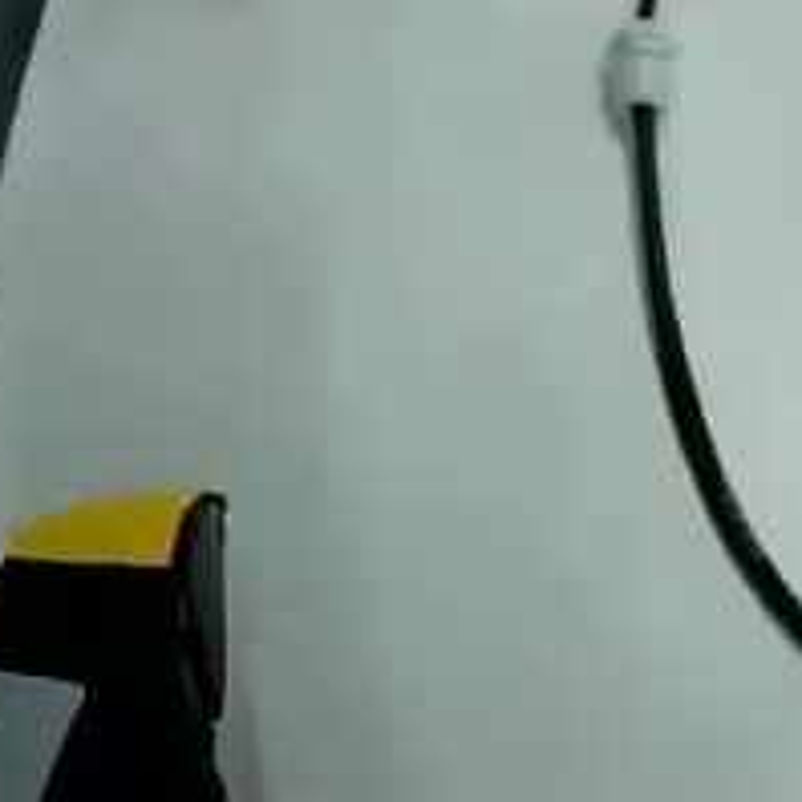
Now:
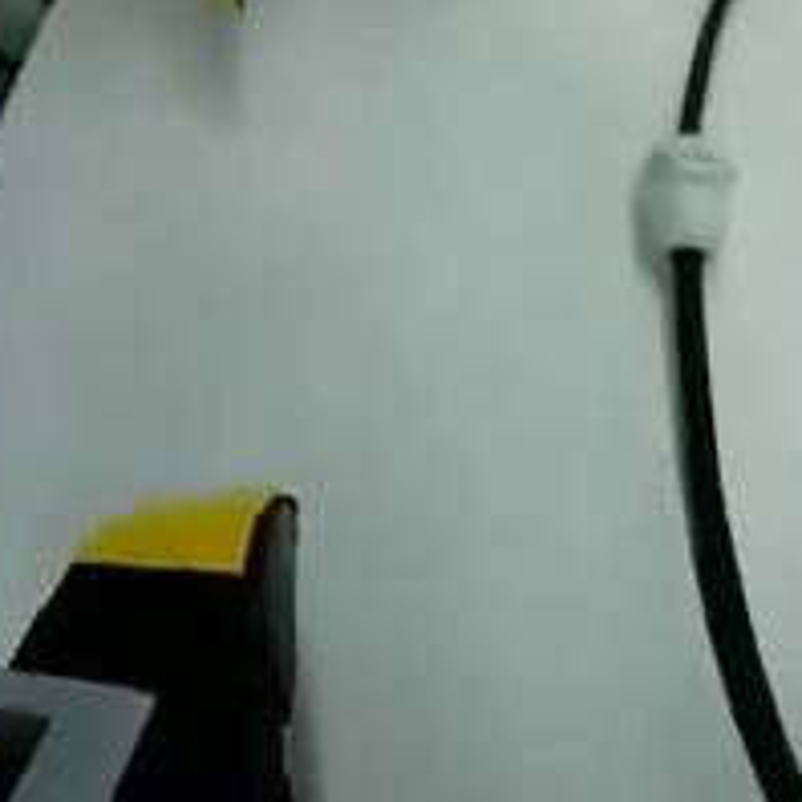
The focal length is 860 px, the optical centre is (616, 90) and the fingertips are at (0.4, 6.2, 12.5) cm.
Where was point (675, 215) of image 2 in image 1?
[633, 77]
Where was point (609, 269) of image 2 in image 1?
[581, 126]
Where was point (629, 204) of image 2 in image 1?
[595, 68]
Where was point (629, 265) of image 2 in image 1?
[596, 118]
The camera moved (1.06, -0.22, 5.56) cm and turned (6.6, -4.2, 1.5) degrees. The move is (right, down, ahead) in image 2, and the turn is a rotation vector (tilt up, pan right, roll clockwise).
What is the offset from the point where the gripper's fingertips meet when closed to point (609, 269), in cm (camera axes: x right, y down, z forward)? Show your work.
In image 1: (581, 126)
Lens distortion: small
With the camera's turn undone = (581, 126) rotated by (-6.6, 4.2, -1.5) degrees = (646, 226)
Parallax in y = 226 - 269 = -43 px
Pixels from centre = 226 - 90 = 136 px
Depth = (focal length * move down - pixels from centre * move ahead) / parallax = (860 * (-0.22) - 136 * 5.56) / (-43) = (-189.2 - 756.16) / (-43) = -945.36 / (-43) = 22.0 cm
Right of the camera = (x - centre x) * depth / focal length = (609 - 616) * 22.0 / 860 = -0.2 cm
Down from the camera = (y - centre y) * depth / focal length = (269 - 90) * 22.0 / 860 = 4.6 cm
Offset = (right, down, depth) - fingertips = (-0.2, 4.6, 22.0) - (0.4, 6.2, 12.5) = (-0.6, -1.6, 9.5) cm
Is that point where the fingertips would close? no
